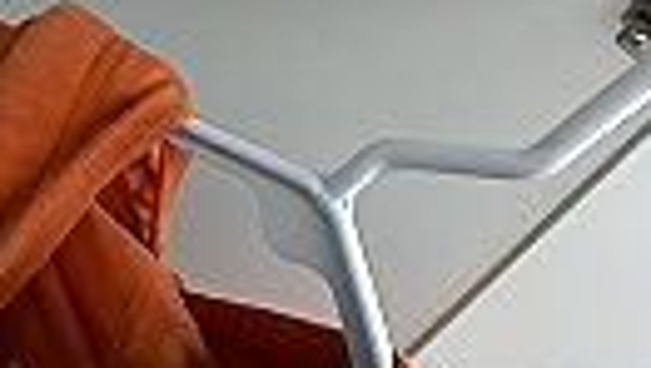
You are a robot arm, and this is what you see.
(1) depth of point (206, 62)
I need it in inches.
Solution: Around 11.8 inches.
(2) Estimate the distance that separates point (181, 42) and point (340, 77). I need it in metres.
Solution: They're about 0.111 metres apart.
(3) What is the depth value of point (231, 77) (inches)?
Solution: It's about 11.8 inches away.
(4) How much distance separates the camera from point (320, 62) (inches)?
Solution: That's 12.0 inches.
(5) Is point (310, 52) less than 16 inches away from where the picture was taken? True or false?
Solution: True.
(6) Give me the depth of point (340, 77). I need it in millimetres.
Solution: It's about 311 millimetres away.
